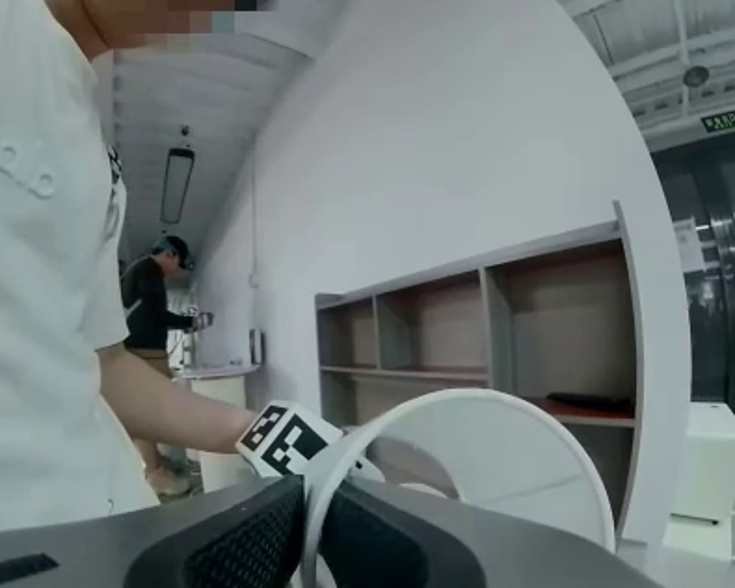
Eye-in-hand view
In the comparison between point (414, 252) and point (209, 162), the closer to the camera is point (414, 252).
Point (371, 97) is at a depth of 1.038 m.
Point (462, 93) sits 0.748 m from the camera.
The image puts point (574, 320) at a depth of 0.540 m.
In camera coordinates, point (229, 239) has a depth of 2.397 m.
